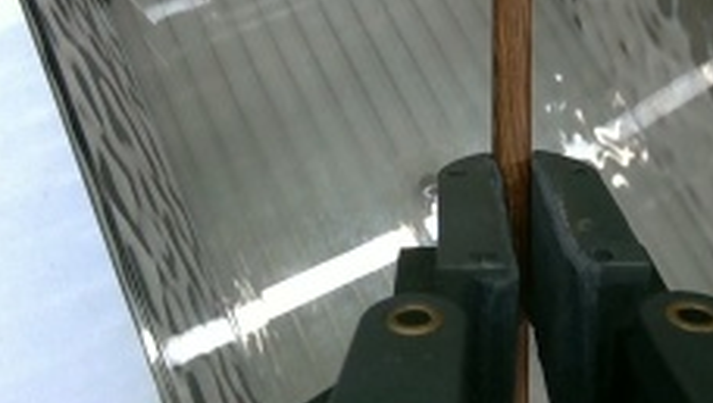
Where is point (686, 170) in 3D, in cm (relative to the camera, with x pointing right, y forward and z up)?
(11.2, 21.6, 1.0)

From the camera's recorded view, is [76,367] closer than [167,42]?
Yes

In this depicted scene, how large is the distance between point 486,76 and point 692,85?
2.81 inches

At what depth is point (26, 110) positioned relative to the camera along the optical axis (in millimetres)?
248

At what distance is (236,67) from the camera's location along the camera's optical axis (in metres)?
0.244

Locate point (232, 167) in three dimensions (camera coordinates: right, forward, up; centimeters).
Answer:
(-4.0, 23.3, 1.2)

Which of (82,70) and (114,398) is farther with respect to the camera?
(114,398)

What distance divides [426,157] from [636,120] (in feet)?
0.243

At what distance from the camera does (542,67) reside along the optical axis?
0.762 feet

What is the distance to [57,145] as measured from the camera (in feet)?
0.798

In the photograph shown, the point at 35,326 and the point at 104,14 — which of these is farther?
the point at 104,14

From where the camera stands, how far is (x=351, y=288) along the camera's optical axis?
0.712 feet

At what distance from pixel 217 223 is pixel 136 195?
5.1cm

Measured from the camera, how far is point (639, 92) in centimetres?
22.5

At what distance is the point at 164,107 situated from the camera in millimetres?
242

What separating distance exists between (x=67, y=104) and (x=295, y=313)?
9.2cm

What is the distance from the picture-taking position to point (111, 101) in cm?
20.0
